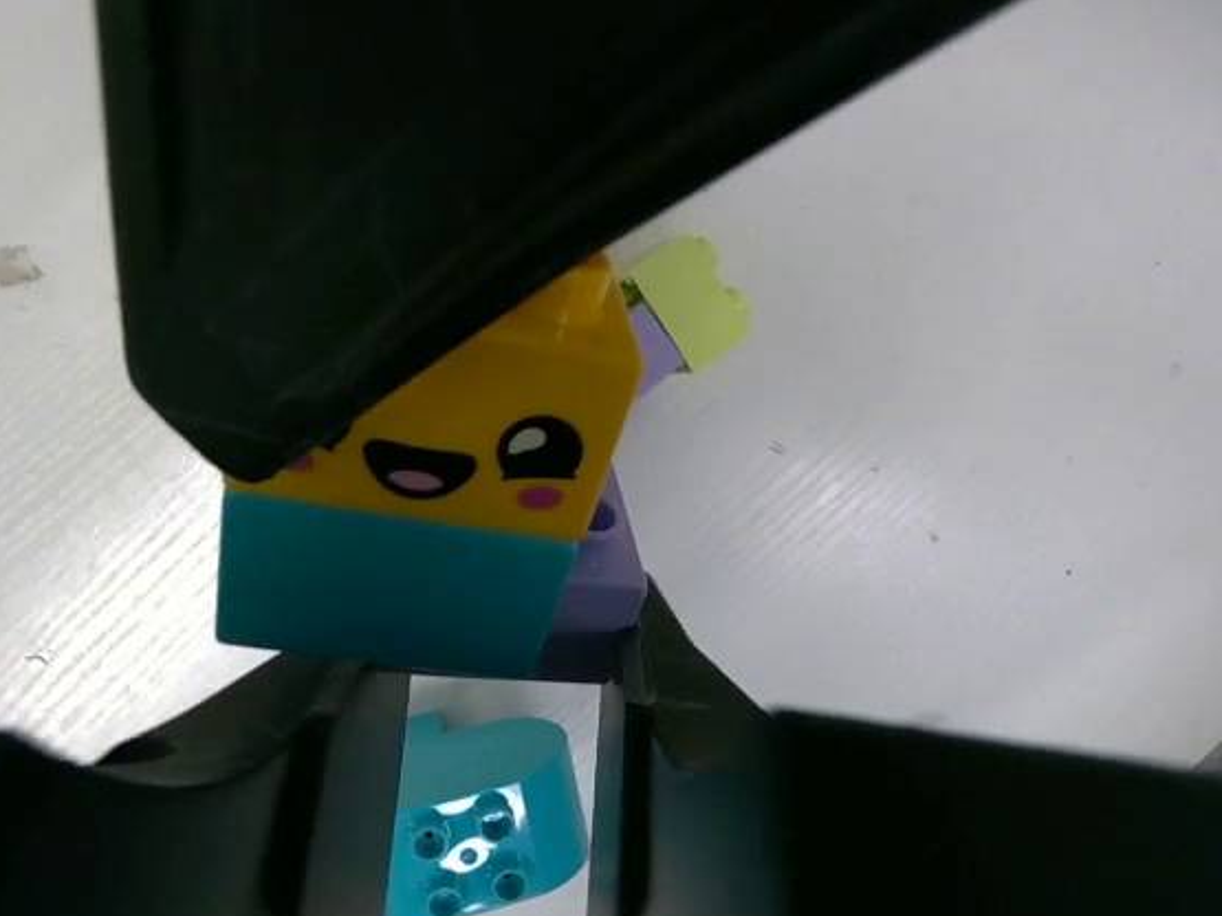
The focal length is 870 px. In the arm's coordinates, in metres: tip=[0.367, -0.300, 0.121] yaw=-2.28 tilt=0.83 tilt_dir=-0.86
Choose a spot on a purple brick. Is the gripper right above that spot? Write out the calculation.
Purple brick: pixel (602, 595)
Going straight down, the gripper lands at: (441, 531)
Offset right in the image ≈ 0.011 m
Offset up in the image ≈ 0.008 m, ignoring height (the point only appears below the landing spot because of the viewpoint)
Image right, in the arm's axes = (cos(yaw), sin(yaw)) = (cos(-2.28), sin(-2.28)) = (-0.651, -0.759)
Image up, in the arm's axes = (-sin(yaw), cos(yaw)) = (0.759, -0.651)
Move = offset right × image right + offset up × image up = 0.011 × (-0.651, -0.759) + 0.008 × (0.759, -0.651) = (-0.001, -0.014) m
New position = tip + move = (0.367, -0.300) + (-0.001, -0.014) = (0.366, -0.314) m
Distance to move = √((-0.001)² + (-0.014)²) = 0.014 m
Lined up (within 0.02 m)? 0.014 < 0.02, so yes
